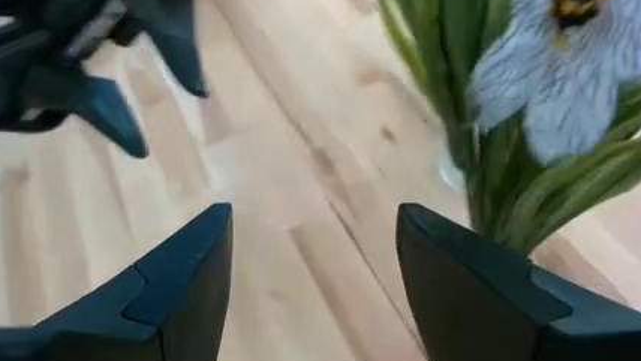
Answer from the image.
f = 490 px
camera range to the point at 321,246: 42.0 cm
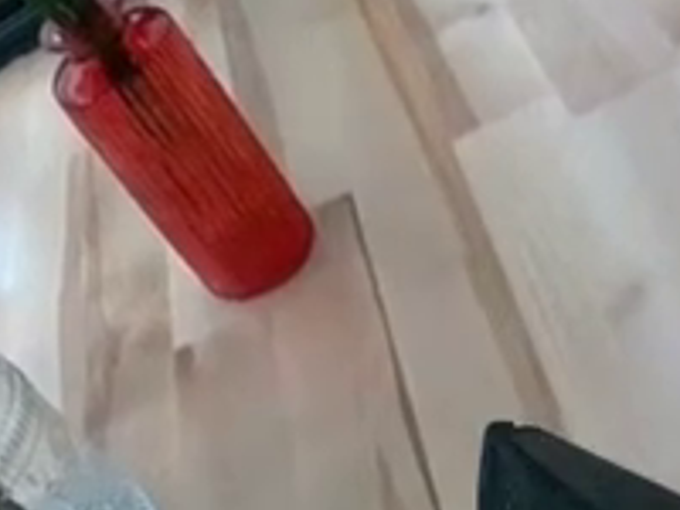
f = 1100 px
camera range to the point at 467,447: 35.2 cm
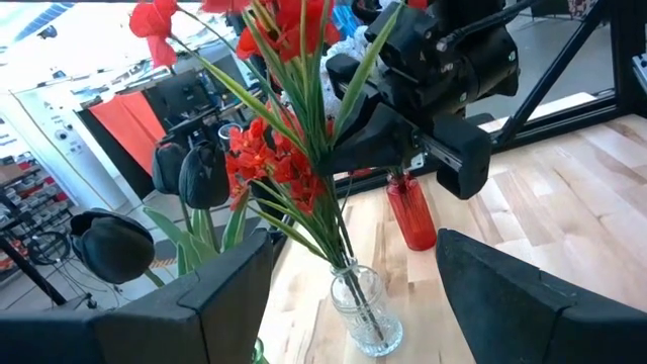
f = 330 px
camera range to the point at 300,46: 21.6 cm
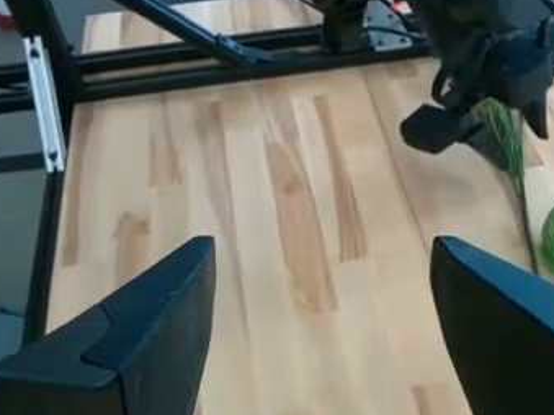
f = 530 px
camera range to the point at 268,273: 52.8 cm
